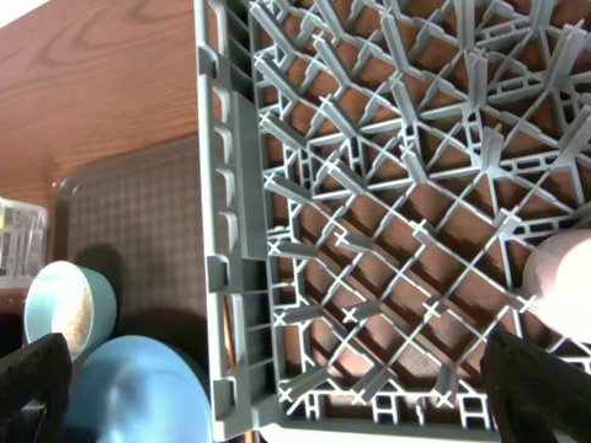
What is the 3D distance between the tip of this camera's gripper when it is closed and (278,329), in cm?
29.0

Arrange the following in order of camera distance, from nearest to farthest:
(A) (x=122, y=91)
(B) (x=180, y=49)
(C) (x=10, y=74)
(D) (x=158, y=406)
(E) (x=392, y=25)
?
(E) (x=392, y=25)
(D) (x=158, y=406)
(B) (x=180, y=49)
(A) (x=122, y=91)
(C) (x=10, y=74)

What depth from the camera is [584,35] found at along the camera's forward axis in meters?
0.241

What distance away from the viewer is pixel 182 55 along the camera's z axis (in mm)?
490

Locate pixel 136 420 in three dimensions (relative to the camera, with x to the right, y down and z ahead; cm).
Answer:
(-17.8, 22.2, 43.7)

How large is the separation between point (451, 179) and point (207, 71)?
23.2 cm

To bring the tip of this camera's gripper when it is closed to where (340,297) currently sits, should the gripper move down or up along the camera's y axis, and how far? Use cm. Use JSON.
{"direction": "down", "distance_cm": 3.4}

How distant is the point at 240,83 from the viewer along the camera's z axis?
15.73 inches

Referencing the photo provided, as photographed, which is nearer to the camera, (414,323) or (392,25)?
(392,25)

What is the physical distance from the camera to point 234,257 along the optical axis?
340 millimetres

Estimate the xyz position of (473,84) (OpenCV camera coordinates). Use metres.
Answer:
(0.128, -0.099, 0.292)

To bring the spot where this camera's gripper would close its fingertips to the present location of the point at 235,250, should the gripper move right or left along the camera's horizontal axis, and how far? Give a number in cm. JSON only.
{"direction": "left", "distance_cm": 4.8}

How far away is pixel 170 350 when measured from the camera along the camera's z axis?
1.258 feet

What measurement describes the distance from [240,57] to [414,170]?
21.9 cm

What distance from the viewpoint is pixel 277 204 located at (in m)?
0.400

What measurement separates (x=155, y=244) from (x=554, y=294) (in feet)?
1.277

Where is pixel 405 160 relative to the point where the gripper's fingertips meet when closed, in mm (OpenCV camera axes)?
(82, -78, 192)

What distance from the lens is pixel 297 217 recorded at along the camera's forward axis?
38.7 centimetres

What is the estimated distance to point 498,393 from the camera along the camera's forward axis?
0.088 m

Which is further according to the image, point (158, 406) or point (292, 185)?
point (158, 406)

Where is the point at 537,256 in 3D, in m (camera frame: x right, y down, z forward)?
(0.164, 0.024, 0.277)

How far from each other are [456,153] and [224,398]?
0.271 metres

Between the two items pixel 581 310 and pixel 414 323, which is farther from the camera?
pixel 414 323

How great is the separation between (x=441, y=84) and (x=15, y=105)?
2.126 ft

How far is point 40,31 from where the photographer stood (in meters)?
0.623

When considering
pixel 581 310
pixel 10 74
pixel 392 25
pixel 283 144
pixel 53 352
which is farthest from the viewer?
pixel 10 74

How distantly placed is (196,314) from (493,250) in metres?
0.294
